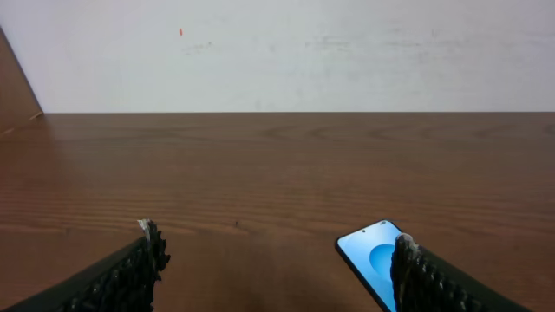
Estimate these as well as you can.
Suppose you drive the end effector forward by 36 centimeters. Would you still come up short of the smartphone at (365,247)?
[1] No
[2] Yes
1
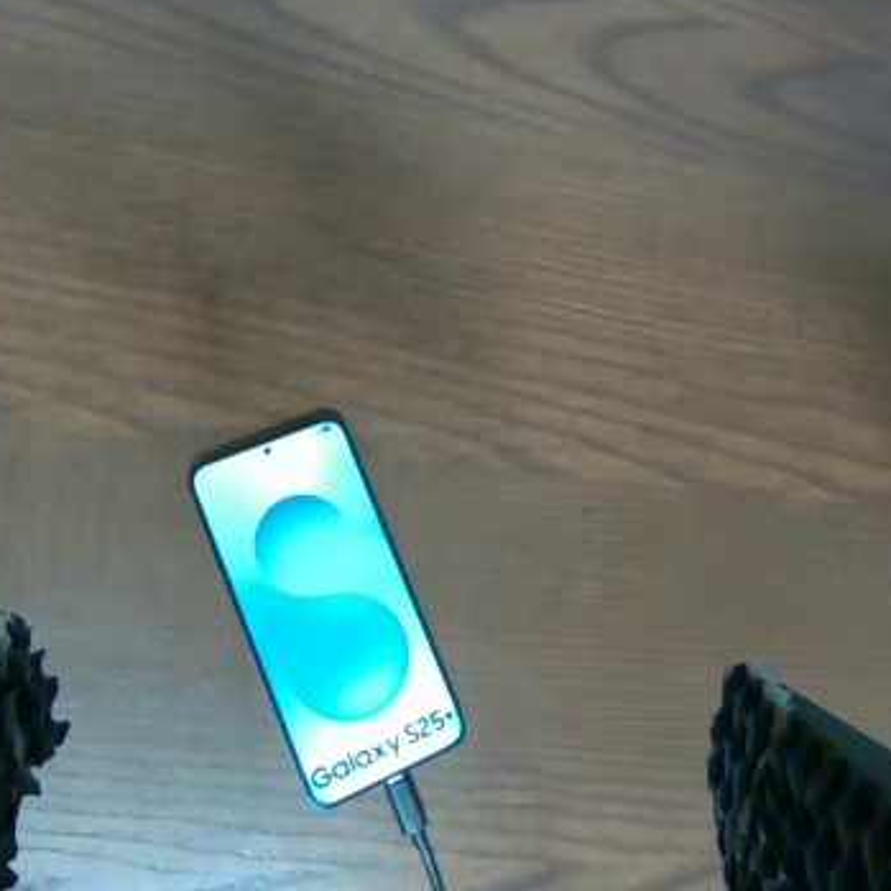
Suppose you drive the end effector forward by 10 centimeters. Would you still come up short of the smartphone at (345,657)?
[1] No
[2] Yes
2
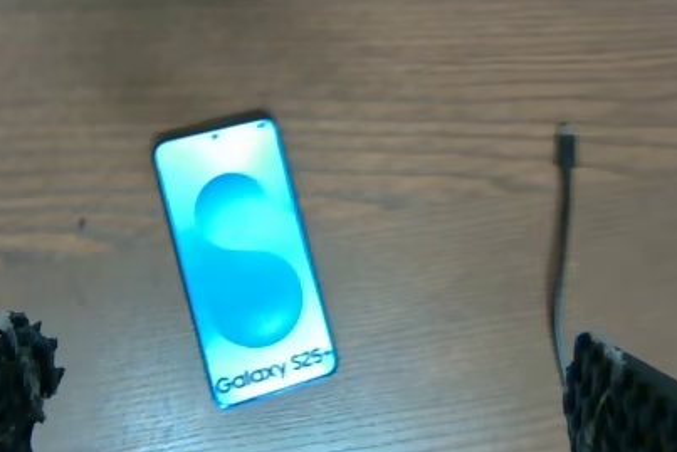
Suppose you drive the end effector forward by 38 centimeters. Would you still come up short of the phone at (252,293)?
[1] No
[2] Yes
1
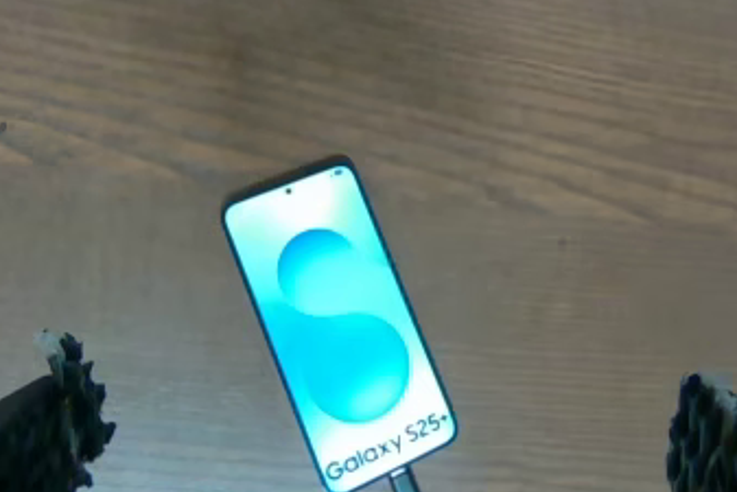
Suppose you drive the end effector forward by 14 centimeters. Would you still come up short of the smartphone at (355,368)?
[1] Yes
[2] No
1
